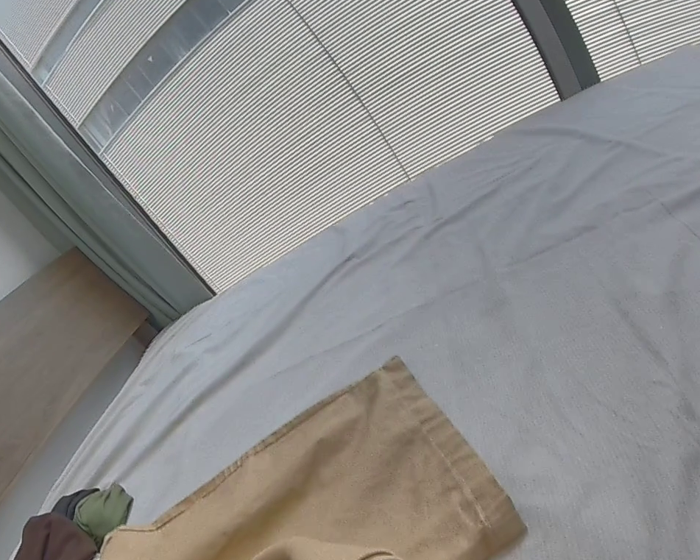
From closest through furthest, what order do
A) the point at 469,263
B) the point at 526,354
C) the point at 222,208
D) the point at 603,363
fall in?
the point at 603,363 → the point at 526,354 → the point at 469,263 → the point at 222,208

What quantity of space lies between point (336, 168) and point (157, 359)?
79.5cm

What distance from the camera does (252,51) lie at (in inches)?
41.04

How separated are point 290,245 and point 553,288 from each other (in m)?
1.02

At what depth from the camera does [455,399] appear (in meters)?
0.31

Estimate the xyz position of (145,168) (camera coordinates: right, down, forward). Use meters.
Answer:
(-0.684, -0.406, 1.209)

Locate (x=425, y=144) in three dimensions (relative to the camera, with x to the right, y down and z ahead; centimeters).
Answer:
(22.0, -39.9, 112.2)

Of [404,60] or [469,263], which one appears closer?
[469,263]

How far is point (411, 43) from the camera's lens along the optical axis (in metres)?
1.01

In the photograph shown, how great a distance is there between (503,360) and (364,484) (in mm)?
158

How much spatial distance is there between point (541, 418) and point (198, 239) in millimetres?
1272

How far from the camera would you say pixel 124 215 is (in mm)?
1176

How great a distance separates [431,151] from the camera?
3.702ft

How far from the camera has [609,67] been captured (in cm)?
88.5

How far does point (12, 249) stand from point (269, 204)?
929 millimetres

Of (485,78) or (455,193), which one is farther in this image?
(485,78)

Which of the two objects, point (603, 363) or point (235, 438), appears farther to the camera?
point (235, 438)

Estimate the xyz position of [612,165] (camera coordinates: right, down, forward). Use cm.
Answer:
(36.9, -17.6, 49.3)

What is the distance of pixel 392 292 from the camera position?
539 millimetres

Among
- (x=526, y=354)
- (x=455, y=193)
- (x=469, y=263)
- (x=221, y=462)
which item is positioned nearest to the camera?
(x=526, y=354)

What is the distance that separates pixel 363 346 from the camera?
1.521 ft

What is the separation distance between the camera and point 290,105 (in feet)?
3.62

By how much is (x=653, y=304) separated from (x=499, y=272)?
18.1 centimetres
